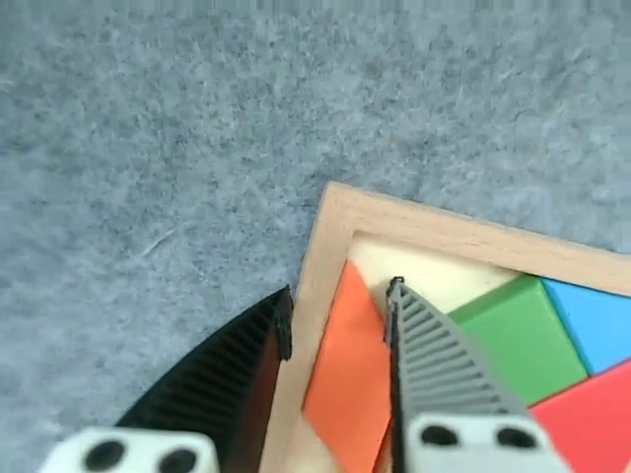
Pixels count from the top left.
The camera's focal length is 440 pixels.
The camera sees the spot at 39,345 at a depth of 0.135 m.
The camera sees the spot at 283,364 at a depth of 0.130 m.
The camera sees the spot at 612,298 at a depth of 0.121 m.
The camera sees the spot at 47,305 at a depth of 0.131 m.
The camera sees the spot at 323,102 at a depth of 0.115 m.
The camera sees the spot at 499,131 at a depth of 0.117 m.
